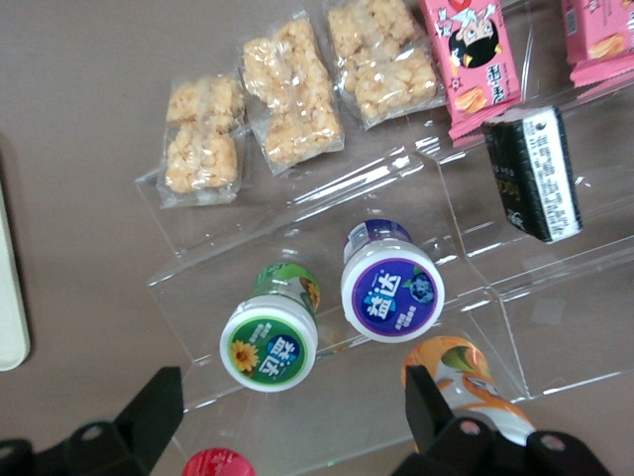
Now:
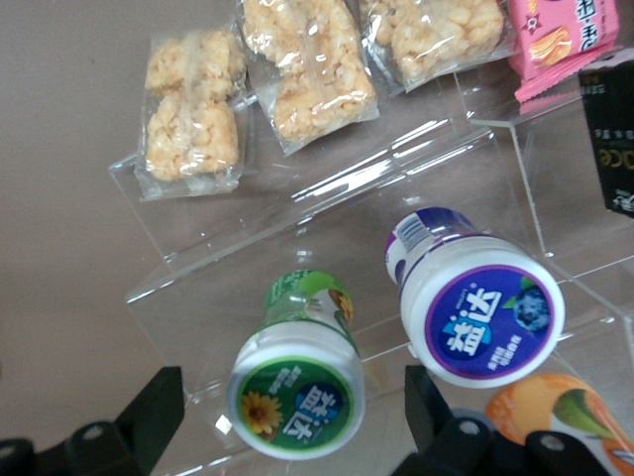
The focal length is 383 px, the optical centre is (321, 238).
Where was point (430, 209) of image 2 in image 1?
[374, 220]
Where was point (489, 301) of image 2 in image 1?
[393, 282]
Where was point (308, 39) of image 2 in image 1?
[292, 87]
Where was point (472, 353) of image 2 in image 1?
[383, 317]
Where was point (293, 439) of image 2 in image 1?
[266, 376]
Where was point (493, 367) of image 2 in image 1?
[399, 327]
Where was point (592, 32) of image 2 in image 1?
[500, 91]
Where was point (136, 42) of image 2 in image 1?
[159, 82]
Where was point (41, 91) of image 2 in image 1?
[83, 119]
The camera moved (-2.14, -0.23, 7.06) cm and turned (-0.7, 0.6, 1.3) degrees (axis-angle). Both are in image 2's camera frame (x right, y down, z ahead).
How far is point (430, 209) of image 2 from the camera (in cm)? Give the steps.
Same point in image 1: (374, 220)
Lens distortion: small
Corrected for the turn = (374, 220) rotated by (0.7, -0.6, -1.3) degrees = (369, 214)
Parallax in x = 369 − 430 = -61 px
Pixels from centre = 369 − 321 = 48 px
Depth = (focal length × move right − pixels from centre × move ahead) ÷ parallax = (383 × (-2.14) − 48 × 7.06) ÷ (-61) = (-819.62 − 338.88) ÷ (-61) = -1158.5 ÷ (-61) = 19.0 cm
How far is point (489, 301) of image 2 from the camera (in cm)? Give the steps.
Same point in image 1: (393, 282)
Lens distortion: small
Corrected for the turn = (393, 282) rotated by (0.7, -0.6, -1.3) degrees = (390, 276)
Parallax in x = 390 − 489 = -99 px
Pixels from centre = 390 − 321 = 69 px
Depth = (focal length × move right − pixels from centre × move ahead) ÷ parallax = (383 × (-2.14) − 69 × 7.06) ÷ (-99) = (-819.62 − 487.14) ÷ (-99) = -1306.76 ÷ (-99) = 13.2 cm
